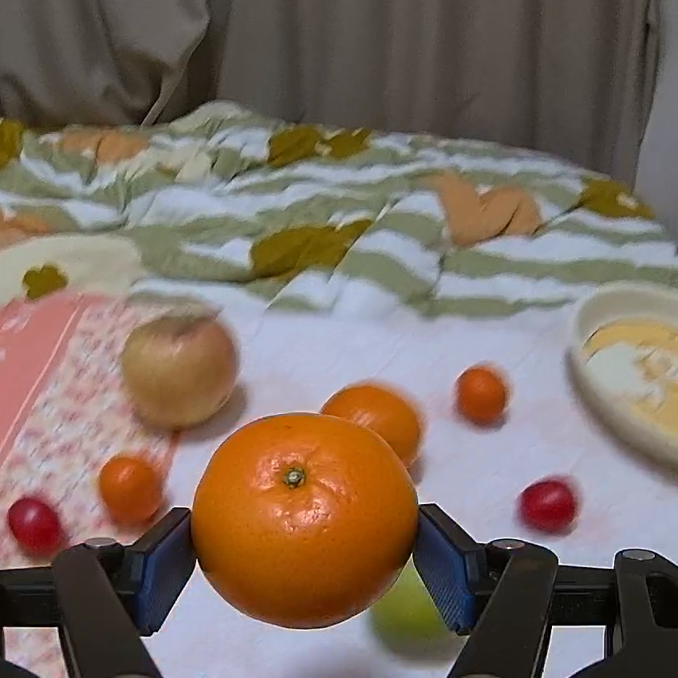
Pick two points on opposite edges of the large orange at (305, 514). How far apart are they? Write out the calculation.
Real size ≈ 5.1 cm
Opposite edges: (272, 623), (335, 418)
Apparent size = √((335 - 272)² + (623 - 418)²) = 214 px
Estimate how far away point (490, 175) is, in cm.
116.0
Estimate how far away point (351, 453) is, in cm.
13.8
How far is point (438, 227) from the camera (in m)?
0.903
